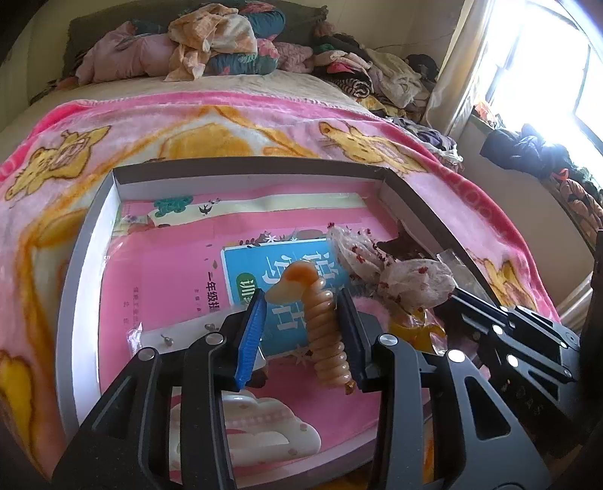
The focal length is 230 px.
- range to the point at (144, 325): 109mm
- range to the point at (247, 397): 76mm
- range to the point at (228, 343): 77mm
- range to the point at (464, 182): 380mm
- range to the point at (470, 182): 376mm
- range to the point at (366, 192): 267mm
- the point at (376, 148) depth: 423mm
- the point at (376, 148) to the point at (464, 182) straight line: 199mm
